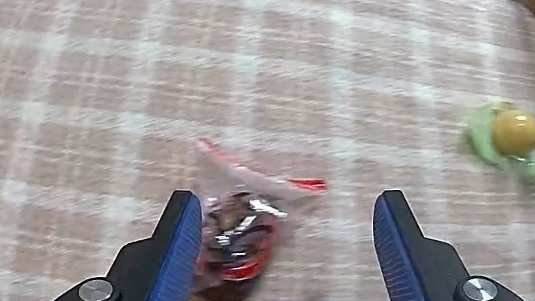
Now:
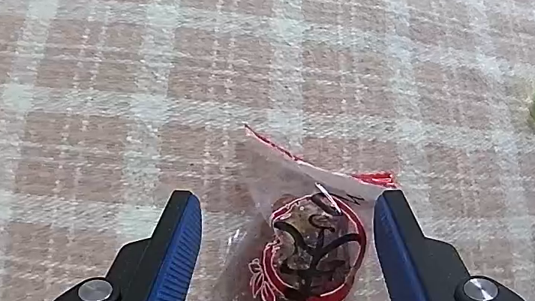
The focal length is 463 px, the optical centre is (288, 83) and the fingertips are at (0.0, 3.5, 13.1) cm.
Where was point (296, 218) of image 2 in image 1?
[224, 207]
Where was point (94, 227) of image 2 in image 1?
[88, 211]
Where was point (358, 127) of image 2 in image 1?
[298, 143]
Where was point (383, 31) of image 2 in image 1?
[328, 65]
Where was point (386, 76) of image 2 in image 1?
[326, 102]
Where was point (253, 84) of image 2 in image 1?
[215, 107]
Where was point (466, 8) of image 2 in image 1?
[410, 43]
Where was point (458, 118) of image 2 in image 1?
[388, 138]
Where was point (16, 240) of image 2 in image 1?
[28, 219]
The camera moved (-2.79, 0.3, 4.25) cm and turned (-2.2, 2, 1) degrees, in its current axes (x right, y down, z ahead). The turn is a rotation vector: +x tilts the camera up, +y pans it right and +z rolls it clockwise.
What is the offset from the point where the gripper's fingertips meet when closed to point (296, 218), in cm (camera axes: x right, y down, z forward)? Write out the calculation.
Same point in image 1: (224, 207)
Lens distortion: small
With the camera's turn undone = (224, 207) rotated by (2.2, -2, -1) degrees = (210, 190)
Shift in x = 210 − 296 = -86 px
Pixels from centre = 210 − 288 = -78 px
Depth = (focal length × move right − pixels from centre × move ahead) / shift = (463 × (-2.79) − (-78) × 4.25) / (-86) = (-1291.77 − (-331.5)) / (-86) = -960.27 / (-86) = 11.2 cm
Right of the camera = (x − centre x) × depth / focal length = (296 − 288) × 11.2 / 463 = 0.2 cm
Down from the camera = (y − centre y) × depth / focal length = (218 − 83) × 11.2 / 463 = 3.3 cm
Offset = (right, down, depth) − fingertips = (0.2, 3.3, 11.2) − (0.0, 3.5, 13.1) = (0.2, -0.2, -1.9) cm
Between the fingers? yes
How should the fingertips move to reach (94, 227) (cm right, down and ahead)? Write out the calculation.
Same point in image 1: (88, 211)
Lens distortion: significant, but it mostly cancels in the depth
With the camera's turn undone = (88, 211) rotated by (2.2, -2, -1) degrees = (73, 198)
Shift in y = 198 − 227 = -29 px
Pixels from centre = 198 − 83 = 115 px
Depth = (focal length × move down − pixels from centre × move ahead) / shift = (463 × 0.3 − 115 × 4.25) / (-29) = (138.9 − 488.75) / (-29) = -349.85 / (-29) = 12.1 cm
Right of the camera ≈ -5.6 cm
Down from the camera ≈ 4.2 cm
Offset = (right, down, depth) − fingertips = (-5.6, 4.2, 12.1) − (0.0, 3.5, 13.1) = (-5.6, 0.7, -1.0) cm
Between the fingers? no
